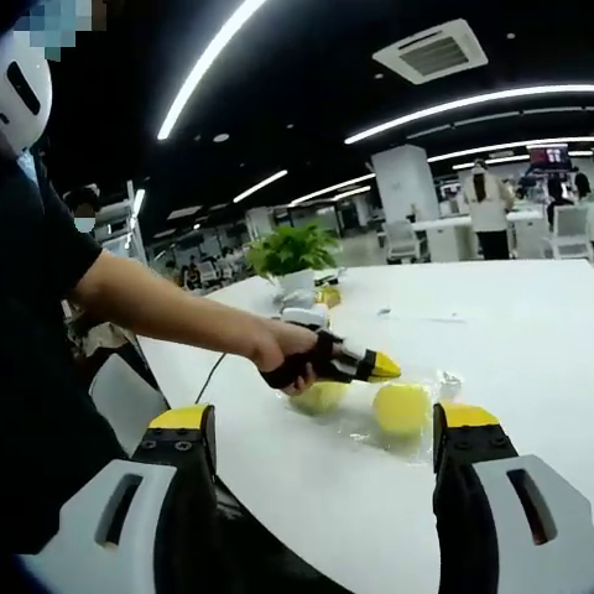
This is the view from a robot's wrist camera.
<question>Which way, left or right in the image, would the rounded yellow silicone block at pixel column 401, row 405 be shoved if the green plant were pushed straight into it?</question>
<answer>right</answer>
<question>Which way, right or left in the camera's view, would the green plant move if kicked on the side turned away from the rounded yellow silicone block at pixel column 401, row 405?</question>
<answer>right</answer>
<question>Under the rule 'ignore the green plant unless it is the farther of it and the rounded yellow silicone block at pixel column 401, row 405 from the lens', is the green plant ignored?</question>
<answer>no</answer>
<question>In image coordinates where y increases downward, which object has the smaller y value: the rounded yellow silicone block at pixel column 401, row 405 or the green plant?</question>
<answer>the green plant</answer>
